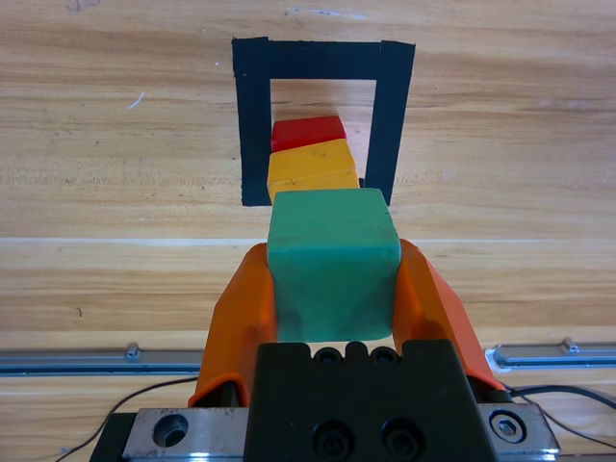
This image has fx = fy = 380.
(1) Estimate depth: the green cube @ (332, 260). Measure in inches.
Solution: about 4.5 in
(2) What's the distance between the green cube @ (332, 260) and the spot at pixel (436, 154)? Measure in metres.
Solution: about 0.164 m
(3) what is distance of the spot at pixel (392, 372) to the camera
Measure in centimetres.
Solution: about 7.4 cm
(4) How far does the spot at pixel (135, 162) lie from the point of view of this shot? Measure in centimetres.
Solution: about 24.1 cm
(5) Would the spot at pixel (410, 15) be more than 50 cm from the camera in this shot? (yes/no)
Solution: no
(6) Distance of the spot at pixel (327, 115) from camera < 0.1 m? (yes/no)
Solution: no
